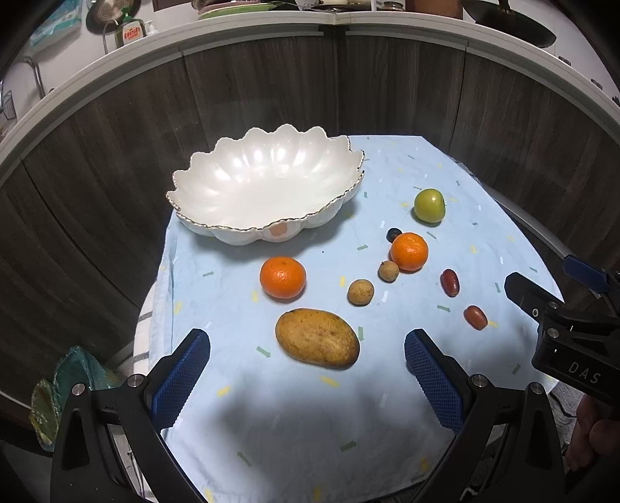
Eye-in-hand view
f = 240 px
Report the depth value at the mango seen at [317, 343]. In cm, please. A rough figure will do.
19

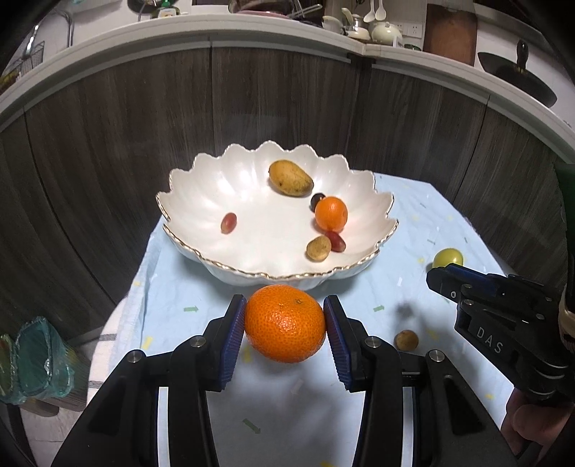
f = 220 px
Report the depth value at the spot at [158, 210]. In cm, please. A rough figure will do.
44

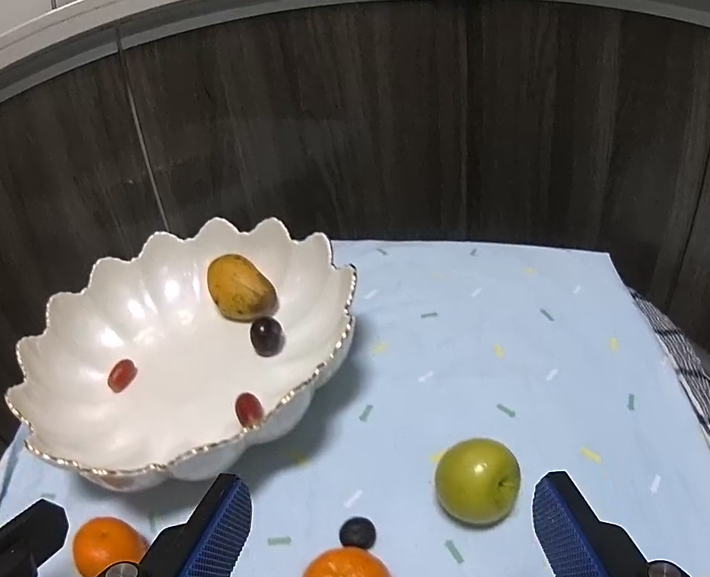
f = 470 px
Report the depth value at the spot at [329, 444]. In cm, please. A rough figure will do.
30

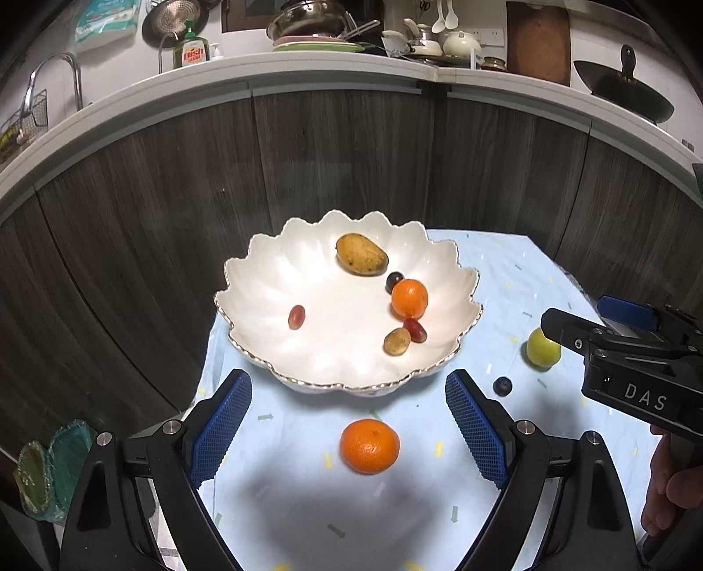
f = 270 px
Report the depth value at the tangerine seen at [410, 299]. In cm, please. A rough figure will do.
29

